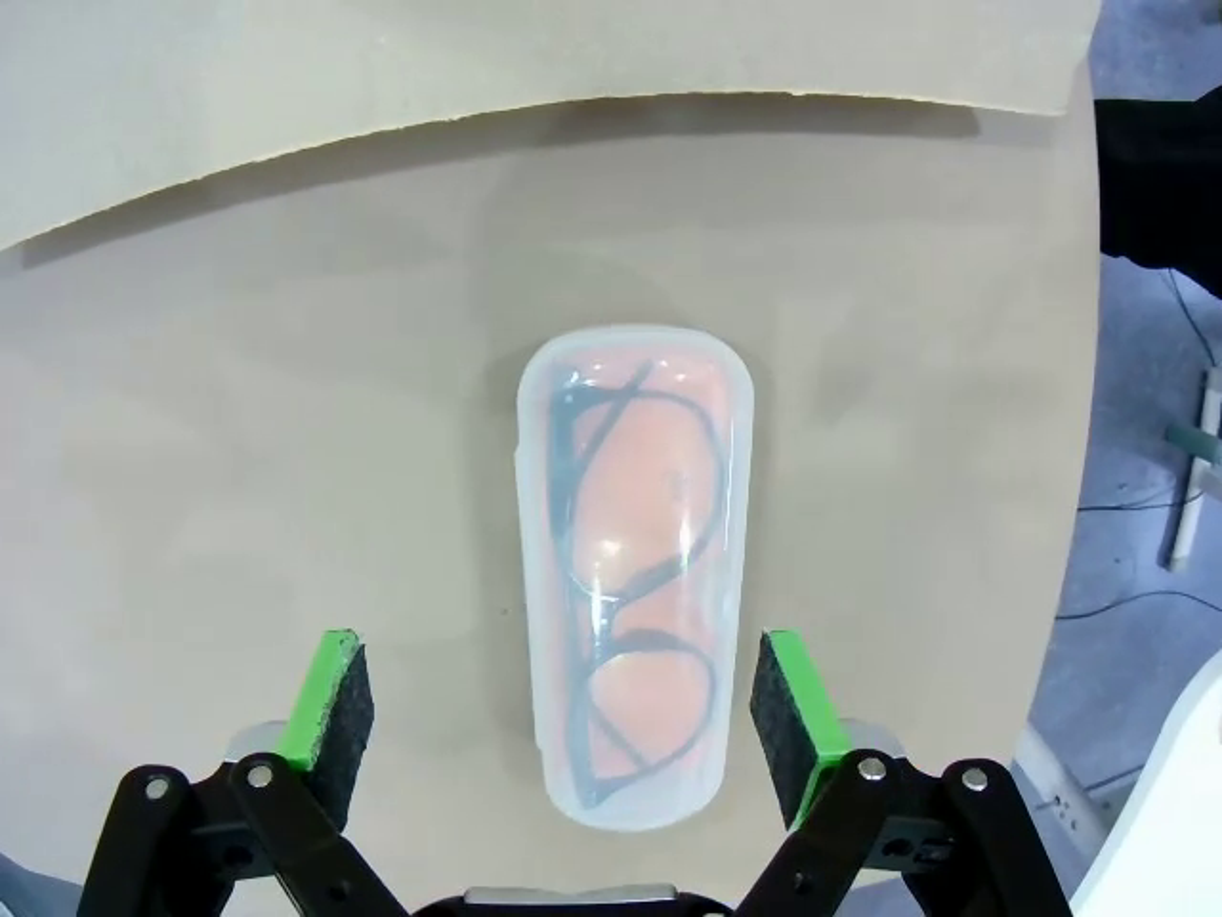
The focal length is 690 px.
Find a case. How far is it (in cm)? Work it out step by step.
Position in the image: (640, 570)
Edges: (524, 577), (741, 577)
Size in the image = 741 - 524 = 217 px
Real size ≈ 6.9 cm
Distance = focal length · real size / size in the image = 690 · 6.9 / 217 = 21.9 cm
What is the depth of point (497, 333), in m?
0.187
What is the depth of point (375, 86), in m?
0.131
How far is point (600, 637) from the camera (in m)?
0.223
